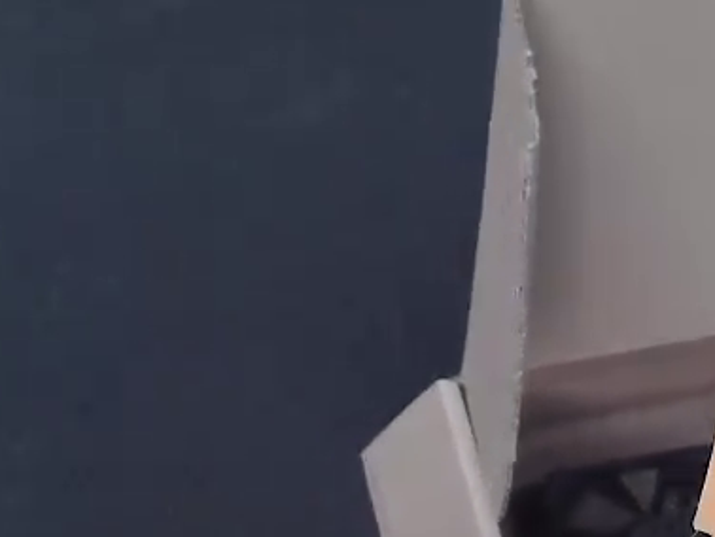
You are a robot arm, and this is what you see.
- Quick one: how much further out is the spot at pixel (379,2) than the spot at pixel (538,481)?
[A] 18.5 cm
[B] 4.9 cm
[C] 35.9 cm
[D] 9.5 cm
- [D] 9.5 cm
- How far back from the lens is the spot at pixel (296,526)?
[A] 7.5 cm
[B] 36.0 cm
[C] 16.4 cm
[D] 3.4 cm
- [B] 36.0 cm
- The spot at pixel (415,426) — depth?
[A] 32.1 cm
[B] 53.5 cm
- [A] 32.1 cm
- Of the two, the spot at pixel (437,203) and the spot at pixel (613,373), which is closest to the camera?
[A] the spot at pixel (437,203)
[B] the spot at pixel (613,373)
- [B] the spot at pixel (613,373)
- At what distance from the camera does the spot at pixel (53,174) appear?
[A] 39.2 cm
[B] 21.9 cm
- [A] 39.2 cm
